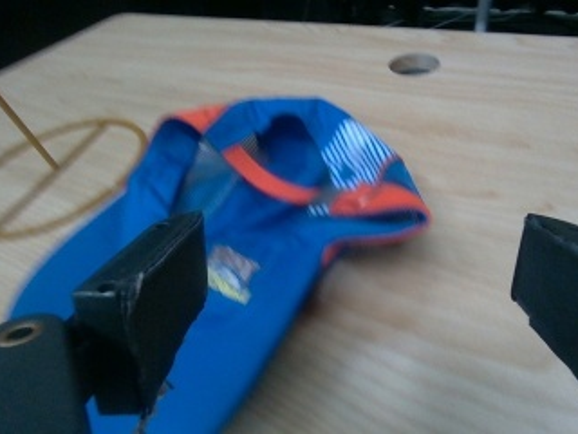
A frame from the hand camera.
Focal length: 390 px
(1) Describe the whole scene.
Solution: A crumpled blue piece of fabric with orange trim and a striped patch lies on a pale wood-grain table. A thin yellowish-brown ring with a bar across it is on the left, and there is a round hole in the tabletop toward the back. Dark gripper fingers show at the left and right edges, and the background is dark.
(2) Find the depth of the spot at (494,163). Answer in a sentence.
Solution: It's 26.1 centimetres away.
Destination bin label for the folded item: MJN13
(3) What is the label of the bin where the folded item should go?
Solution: The folded item should go in the bin labelled MJN13.
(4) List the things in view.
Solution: Blue and orange fabric item, thin yellowish-brown ring, wood-grain table, dark gripper fingers
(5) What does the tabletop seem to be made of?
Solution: Light wood or wood-look laminate
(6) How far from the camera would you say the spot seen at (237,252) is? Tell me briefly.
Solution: Maybe 24.0 centimetres.
